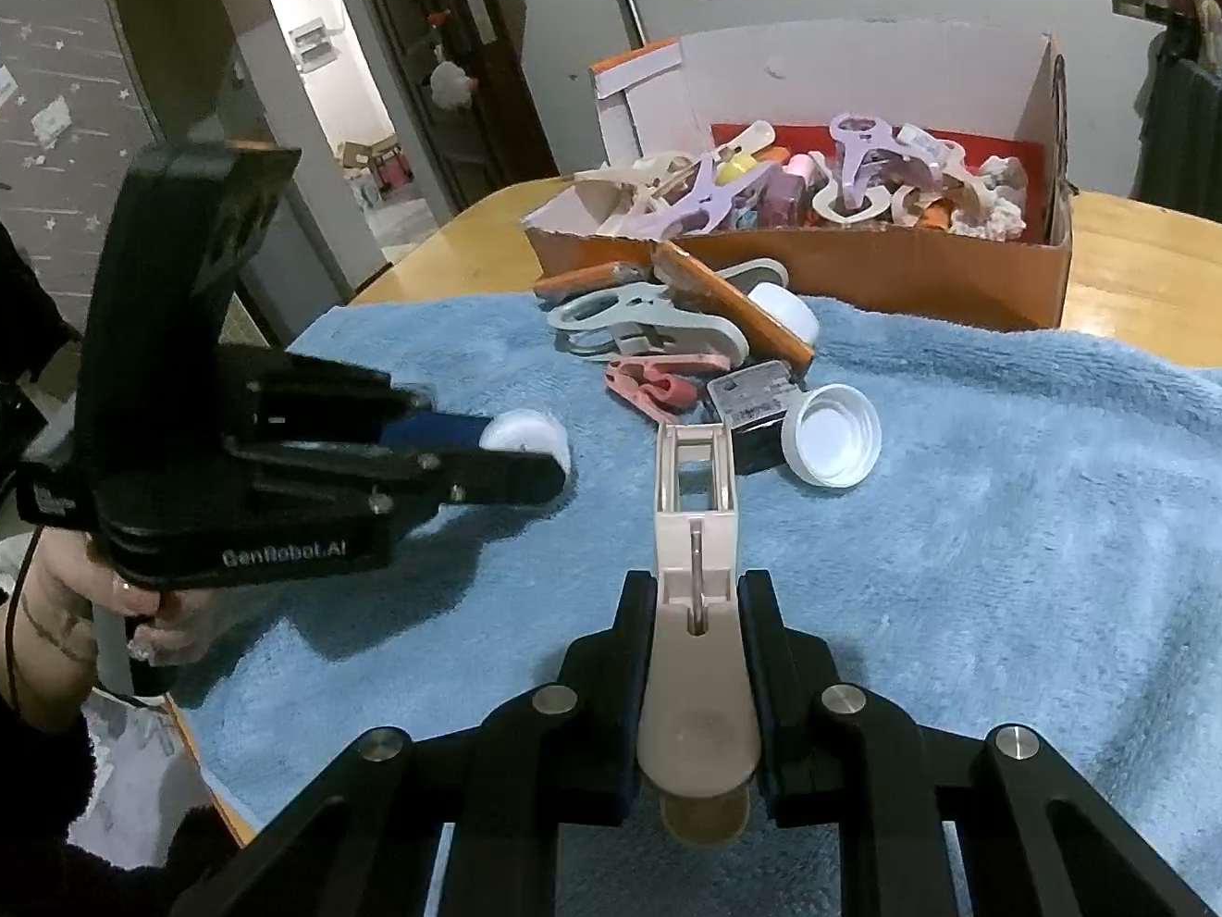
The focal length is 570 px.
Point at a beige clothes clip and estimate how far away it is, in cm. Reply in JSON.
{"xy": [699, 727], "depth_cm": 7.9}
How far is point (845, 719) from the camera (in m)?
0.070
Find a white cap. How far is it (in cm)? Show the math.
Location: (833, 431)
Endpoints: (831, 385), (831, 487)
Apparent span = 487 − 385 = 102 px
Real span ≈ 3.2 cm
Depth = focal length × real span / apparent span = 570 × 3.2 / 102 = 17.9 cm
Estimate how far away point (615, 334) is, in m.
0.236
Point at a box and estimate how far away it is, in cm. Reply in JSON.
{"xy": [987, 89], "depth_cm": 28.1}
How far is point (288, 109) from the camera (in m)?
1.830
